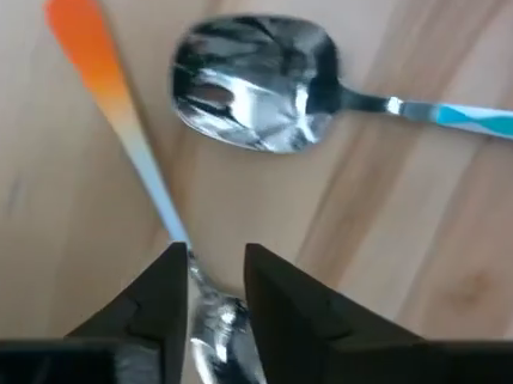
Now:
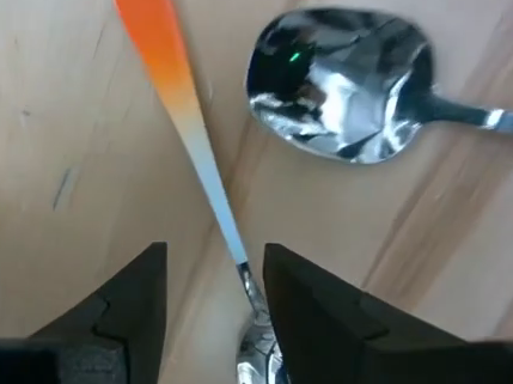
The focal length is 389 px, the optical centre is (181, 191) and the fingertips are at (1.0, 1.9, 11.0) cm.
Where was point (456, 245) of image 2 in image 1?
[372, 220]
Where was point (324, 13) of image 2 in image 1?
[229, 25]
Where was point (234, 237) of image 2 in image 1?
[178, 228]
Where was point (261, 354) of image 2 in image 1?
[209, 330]
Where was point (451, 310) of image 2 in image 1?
[372, 278]
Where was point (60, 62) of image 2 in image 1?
[1, 76]
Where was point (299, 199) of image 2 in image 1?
[232, 188]
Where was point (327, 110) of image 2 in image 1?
[239, 109]
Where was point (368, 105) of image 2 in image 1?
[278, 102]
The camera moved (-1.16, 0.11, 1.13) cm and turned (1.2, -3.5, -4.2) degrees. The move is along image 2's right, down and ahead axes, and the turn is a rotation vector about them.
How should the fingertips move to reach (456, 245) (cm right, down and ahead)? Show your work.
In image 1: (372, 220)
Lens distortion: small
Without the rotation = (372, 220) rotated by (-1.2, 3.5, 4.2) degrees = (400, 245)
Parallax in x = 400 - 456 = -56 px
Pixels from centre = 400 - 181 = 219 px
Depth = (focal length * move right - pixels from centre * move ahead) / parallax = (389 * (-1.16) - 219 * 1.13) / (-56) = (-451.24 - 247.47) / (-56) = -698.71 / (-56) = 12.5 cm
Right of the camera = (x - centre x) * depth / focal length = (456 - 181) * 12.5 / 389 = 8.8 cm
Down from the camera = (y - centre y) * depth / focal length = (245 - 191) * 12.5 / 389 = 1.7 cm
From the fingertips = (right, down, depth) - fingertips = (8.8, 1.7, 12.5) - (1.0, 1.9, 11.0) = (7.8, -0.2, 1.5) cm
Between the fingers? no
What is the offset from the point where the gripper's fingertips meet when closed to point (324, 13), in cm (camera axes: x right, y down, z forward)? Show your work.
In image 1: (229, 25)
Lens distortion: small
Without the rotation = (229, 25) rotated by (-1.2, 3.5, 4.2) degrees = (265, 38)
Parallax in x = 265 - 324 = -59 px
Pixels from centre = 265 - 181 = 84 px
Depth = (focal length * move right - pixels from centre * move ahead) / parallax = (389 * (-1.16) - 84 * 1.13) / (-59) = (-451.24 - 94.92) / (-59) = -546.16 / (-59) = 9.3 cm
Right of the camera = (x - centre x) * depth / focal length = (324 - 181) * 9.3 / 389 = 3.4 cm
Down from the camera = (y - centre y) * depth / focal length = (13 - 191) * 9.3 / 389 = -4.3 cm
From the fingertips = (right, down, depth) - fingertips = (3.4, -4.3, 9.3) - (1.0, 1.9, 11.0) = (2.4, -6.2, -1.7) cm
Between the fingers? no
